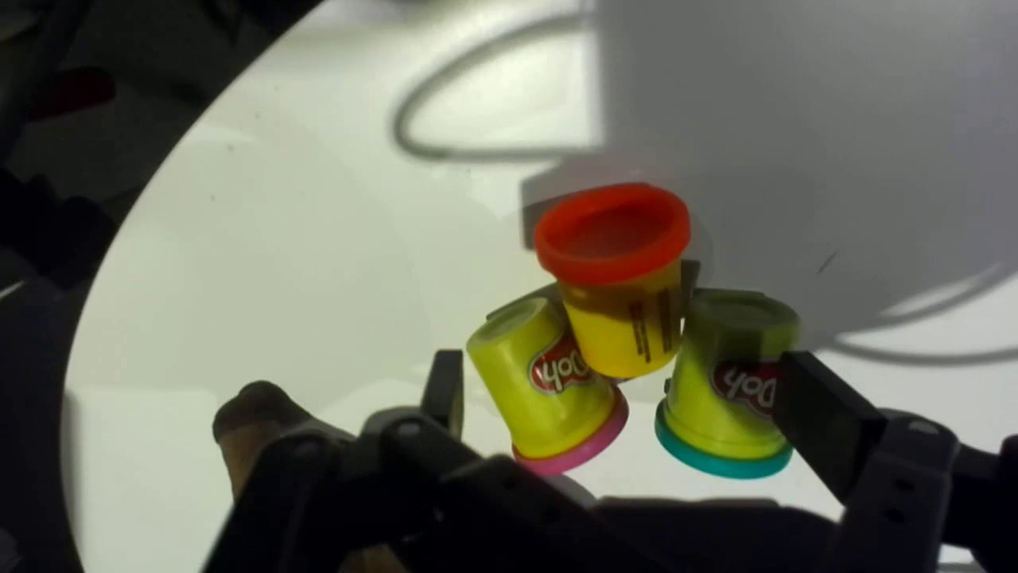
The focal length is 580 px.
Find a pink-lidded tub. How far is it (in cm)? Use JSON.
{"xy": [529, 397], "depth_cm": 21.7}
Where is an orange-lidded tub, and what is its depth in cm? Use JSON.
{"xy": [623, 318], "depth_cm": 19.1}
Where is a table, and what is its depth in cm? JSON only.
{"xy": [318, 262], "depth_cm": 24.9}
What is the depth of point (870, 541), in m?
0.078
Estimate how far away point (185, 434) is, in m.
0.319
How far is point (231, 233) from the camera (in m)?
0.248
